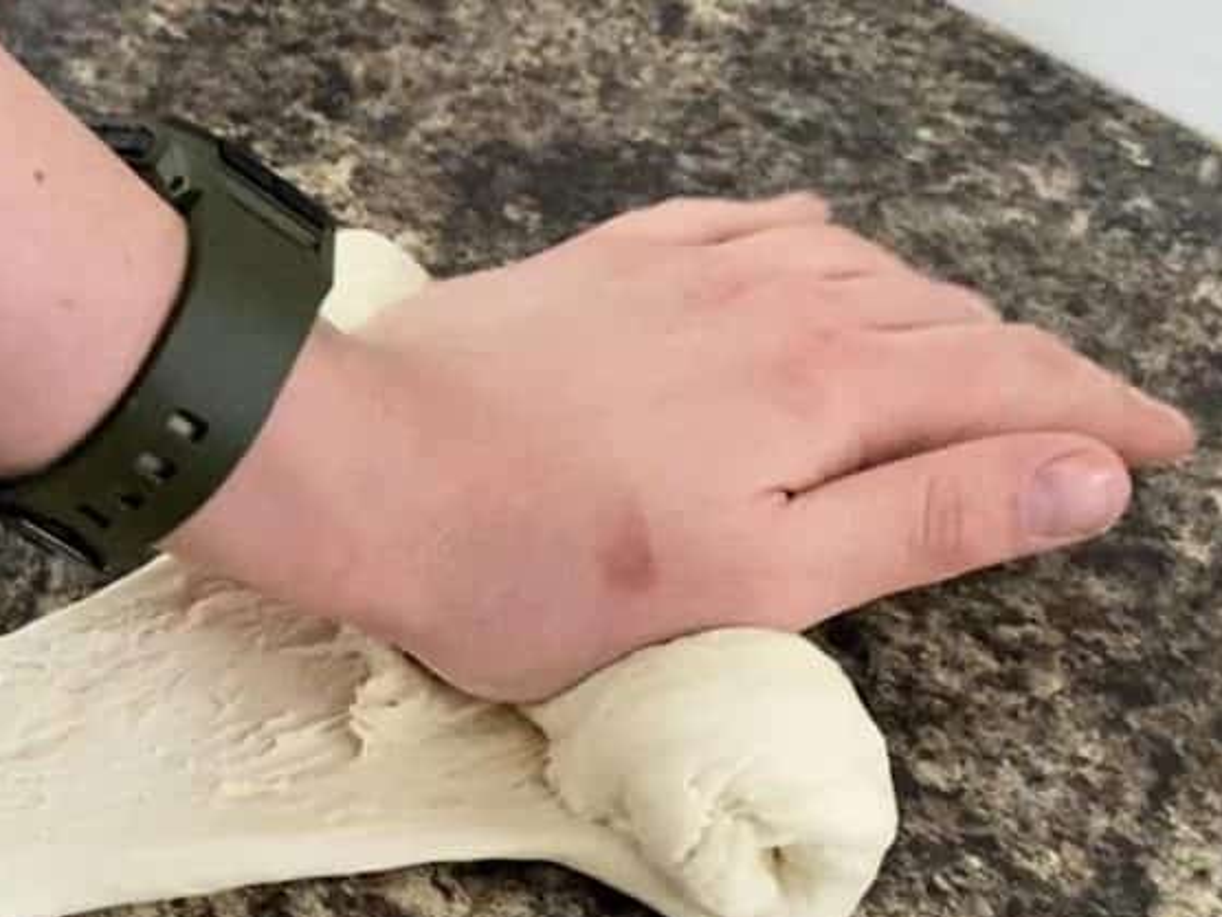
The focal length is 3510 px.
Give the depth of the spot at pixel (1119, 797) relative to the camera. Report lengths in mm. 662mm
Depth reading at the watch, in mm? 583mm
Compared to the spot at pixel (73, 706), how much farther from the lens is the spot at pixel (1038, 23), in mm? 165mm
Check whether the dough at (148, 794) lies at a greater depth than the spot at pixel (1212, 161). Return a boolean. false
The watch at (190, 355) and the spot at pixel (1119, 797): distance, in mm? 208mm
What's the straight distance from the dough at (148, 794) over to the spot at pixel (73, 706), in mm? 27mm
